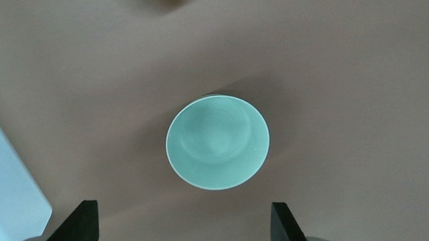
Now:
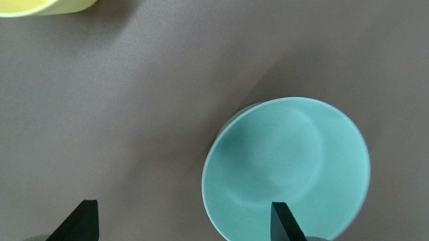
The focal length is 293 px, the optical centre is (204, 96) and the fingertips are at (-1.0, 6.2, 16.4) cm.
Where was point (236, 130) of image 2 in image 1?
[203, 104]
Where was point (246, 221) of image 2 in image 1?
[184, 160]
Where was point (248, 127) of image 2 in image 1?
[211, 106]
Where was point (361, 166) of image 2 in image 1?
[260, 158]
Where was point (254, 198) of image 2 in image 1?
[193, 149]
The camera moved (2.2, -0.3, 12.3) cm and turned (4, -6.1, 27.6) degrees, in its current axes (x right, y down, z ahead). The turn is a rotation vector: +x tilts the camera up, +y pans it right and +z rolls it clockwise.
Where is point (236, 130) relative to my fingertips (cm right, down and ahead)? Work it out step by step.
Match in image 1: (203, 104)
Lens distortion: small
Corrected for the turn = (203, 104) rotated by (-4, 6.1, -27.6) degrees = (242, 116)
Shift in y = 116 - 130 = -14 px
Pixels from centre = 116 - 96 = 20 px
Depth = (focal length · move down - pixels from centre · move ahead) / shift = (293 · (-0.3) - 20 · 12.3) / (-14) = (-87.9 - 246) / (-14) = -333.9 / (-14) = 23.8 cm
Right of the camera = (x - centre x) · depth / focal length = (236 - 204) · 23.8 / 293 = 2.6 cm
Down from the camera = (y - centre y) · depth / focal length = (130 - 96) · 23.8 / 293 = 2.8 cm
From the fingertips = (right, down, depth) - fingertips = (2.6, 2.8, 23.8) - (-1.0, 6.2, 16.4) = (3.6, -3.4, 7.4) cm
Between the fingers? no
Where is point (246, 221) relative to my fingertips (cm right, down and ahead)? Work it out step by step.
Match in image 1: (184, 160)
Lens distortion: small
Corrected for the turn = (184, 160) rotated by (-4, 6.1, -27.6) degrees = (252, 176)
Shift in y = 176 - 221 = -45 px
Pixels from centre = 176 - 96 = 80 px
Depth = (focal length · move down - pixels from centre · move ahead) / shift = (293 · (-0.3) - 80 · 12.3) / (-45) = (-87.9 - 984) / (-45) = -1071.9 / (-45) = 23.8 cm
Right of the camera = (x - centre x) · depth / focal length = (246 - 204) · 23.8 / 293 = 3.4 cm
Down from the camera = (y - centre y) · depth / focal length = (221 - 96) · 23.8 / 293 = 10.2 cm
From the fingertips = (right, down, depth) - fingertips = (3.4, 10.2, 23.8) - (-1.0, 6.2, 16.4) = (4.4, 4.0, 7.4) cm
Between the fingers? no
